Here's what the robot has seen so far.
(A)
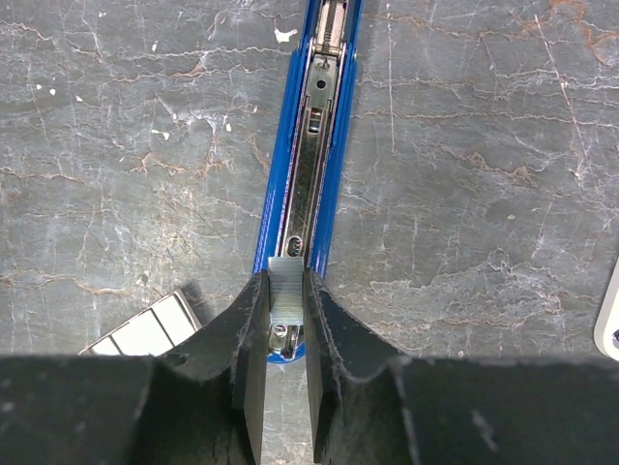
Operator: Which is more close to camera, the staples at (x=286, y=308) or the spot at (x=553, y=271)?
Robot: The staples at (x=286, y=308)
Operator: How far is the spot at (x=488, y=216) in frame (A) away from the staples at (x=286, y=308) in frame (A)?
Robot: 12.0 cm
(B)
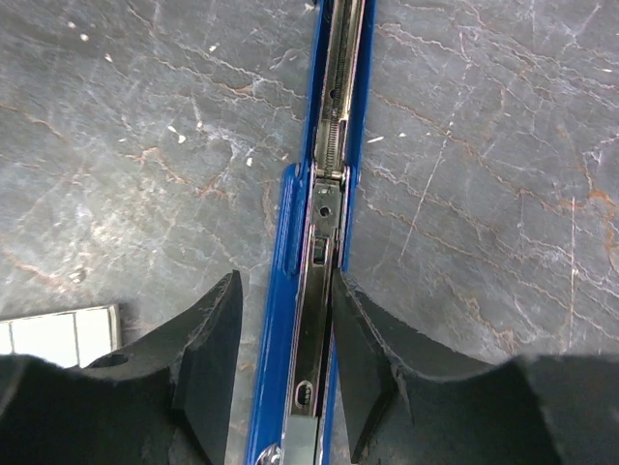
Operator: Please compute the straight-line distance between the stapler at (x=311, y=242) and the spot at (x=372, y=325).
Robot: 6.9 cm
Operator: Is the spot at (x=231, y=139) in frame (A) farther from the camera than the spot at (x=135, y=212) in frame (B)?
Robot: Yes
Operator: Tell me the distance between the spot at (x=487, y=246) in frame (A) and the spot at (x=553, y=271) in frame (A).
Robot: 3.6 cm
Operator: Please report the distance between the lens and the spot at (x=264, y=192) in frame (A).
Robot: 20.8 cm
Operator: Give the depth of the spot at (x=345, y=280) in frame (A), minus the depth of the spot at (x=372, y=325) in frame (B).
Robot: 11.7 cm
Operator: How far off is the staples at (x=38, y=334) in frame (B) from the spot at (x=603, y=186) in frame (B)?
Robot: 26.6 cm
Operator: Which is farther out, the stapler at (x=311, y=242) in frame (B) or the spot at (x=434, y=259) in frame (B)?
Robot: The spot at (x=434, y=259) in frame (B)
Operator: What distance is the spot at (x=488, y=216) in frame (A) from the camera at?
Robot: 21.2 cm
